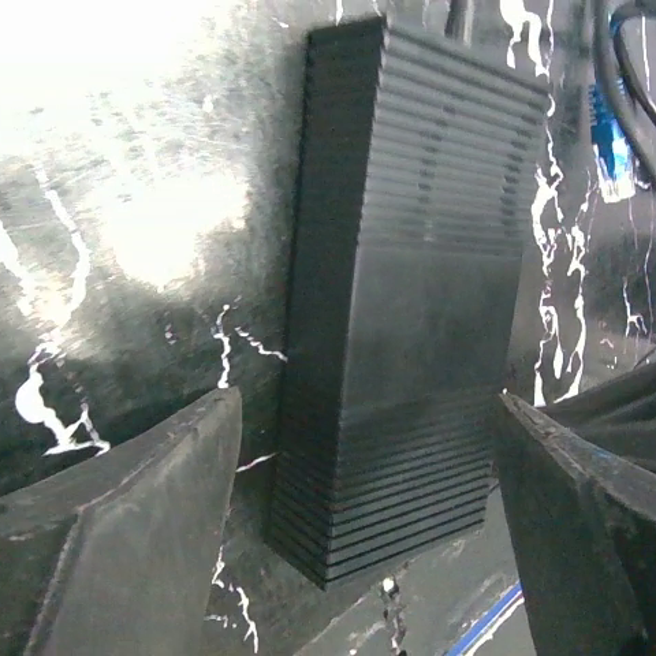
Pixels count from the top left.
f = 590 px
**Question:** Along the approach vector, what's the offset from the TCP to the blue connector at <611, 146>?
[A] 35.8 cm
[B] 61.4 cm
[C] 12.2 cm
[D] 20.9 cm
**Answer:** C

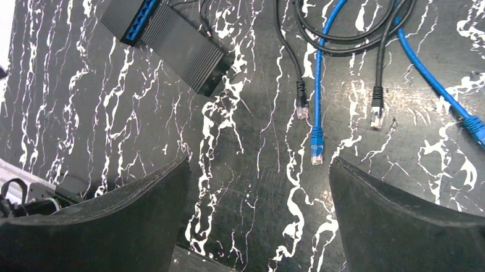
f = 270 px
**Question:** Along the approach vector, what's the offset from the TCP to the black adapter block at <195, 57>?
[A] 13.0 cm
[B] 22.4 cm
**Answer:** B

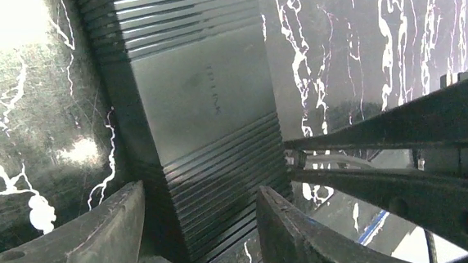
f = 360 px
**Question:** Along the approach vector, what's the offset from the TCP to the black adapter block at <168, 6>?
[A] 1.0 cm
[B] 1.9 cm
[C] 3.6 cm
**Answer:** C

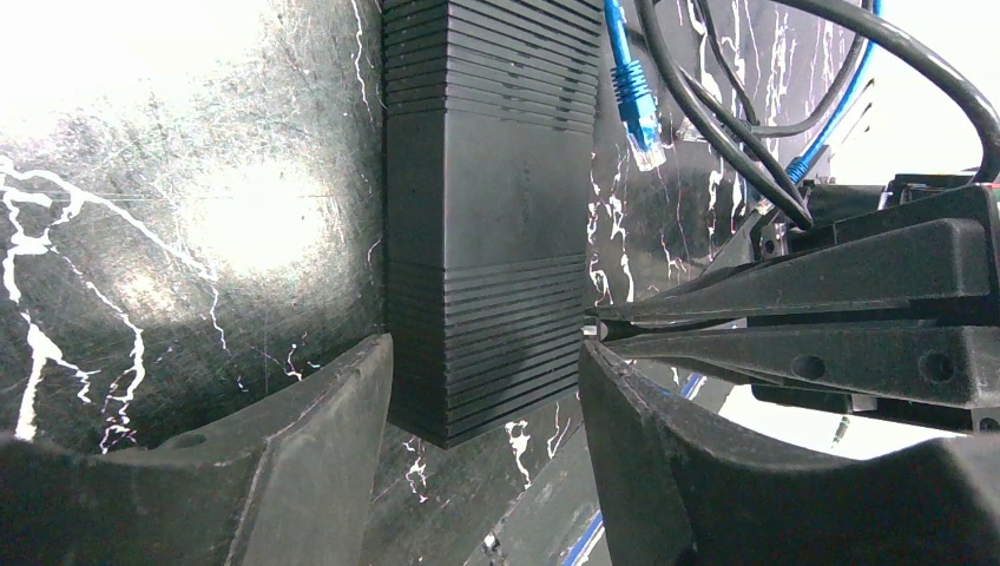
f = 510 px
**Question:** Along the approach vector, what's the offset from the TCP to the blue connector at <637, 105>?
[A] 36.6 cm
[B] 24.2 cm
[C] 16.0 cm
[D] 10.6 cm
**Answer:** D

